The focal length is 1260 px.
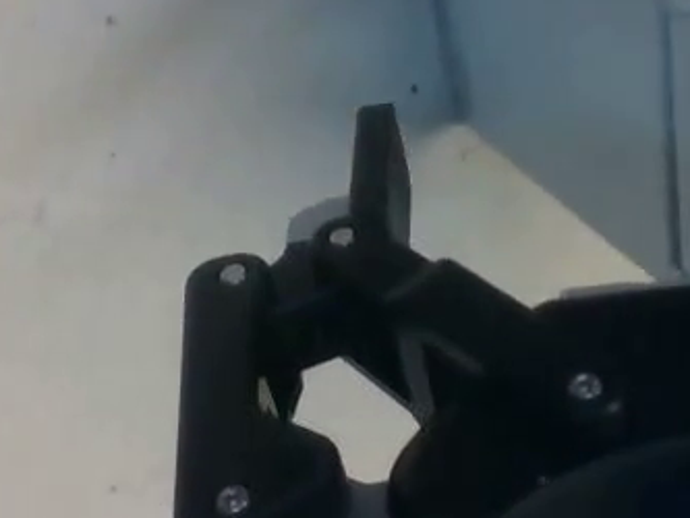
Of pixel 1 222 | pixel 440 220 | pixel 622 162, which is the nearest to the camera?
pixel 622 162

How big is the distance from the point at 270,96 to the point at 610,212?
0.539ft

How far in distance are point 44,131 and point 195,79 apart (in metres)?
0.065

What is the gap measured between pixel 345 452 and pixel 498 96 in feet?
0.742

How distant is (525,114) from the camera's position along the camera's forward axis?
52.2 centimetres

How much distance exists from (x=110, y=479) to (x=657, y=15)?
363 mm

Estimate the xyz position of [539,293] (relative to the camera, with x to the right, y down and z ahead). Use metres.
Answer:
(0.105, 0.019, 0.675)

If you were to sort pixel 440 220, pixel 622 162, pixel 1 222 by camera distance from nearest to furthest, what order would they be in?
pixel 622 162, pixel 1 222, pixel 440 220

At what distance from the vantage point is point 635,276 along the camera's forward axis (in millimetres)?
692

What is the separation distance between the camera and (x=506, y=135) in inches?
21.80

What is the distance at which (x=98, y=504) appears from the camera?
0.624 meters

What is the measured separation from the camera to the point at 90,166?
537 millimetres

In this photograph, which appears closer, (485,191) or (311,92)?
(311,92)

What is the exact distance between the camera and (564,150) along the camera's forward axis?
496 millimetres

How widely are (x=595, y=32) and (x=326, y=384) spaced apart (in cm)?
27.6

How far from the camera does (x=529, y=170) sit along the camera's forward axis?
0.543 metres

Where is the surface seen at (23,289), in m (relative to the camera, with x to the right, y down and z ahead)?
(-0.136, 0.013, 0.553)

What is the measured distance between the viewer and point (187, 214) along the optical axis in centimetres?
56.7

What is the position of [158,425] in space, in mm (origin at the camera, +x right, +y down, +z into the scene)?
(-89, 80, 616)

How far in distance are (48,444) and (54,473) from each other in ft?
0.058

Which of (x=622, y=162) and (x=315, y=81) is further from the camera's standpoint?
(x=315, y=81)

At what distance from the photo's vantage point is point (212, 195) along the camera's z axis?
56.8cm
